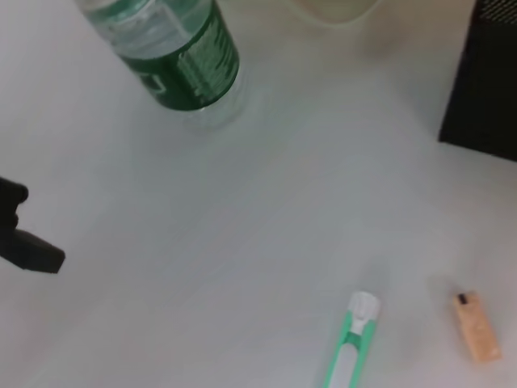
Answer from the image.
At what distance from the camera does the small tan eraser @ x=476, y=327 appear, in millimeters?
Approximately 225 mm.
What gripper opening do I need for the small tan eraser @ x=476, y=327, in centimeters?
Approximately 1.3 cm.
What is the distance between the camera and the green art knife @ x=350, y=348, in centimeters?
Approximately 24.0 cm.
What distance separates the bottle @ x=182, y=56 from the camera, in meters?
Approximately 0.243 m.
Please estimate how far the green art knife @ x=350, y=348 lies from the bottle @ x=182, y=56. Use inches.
Approximately 6.5 in.
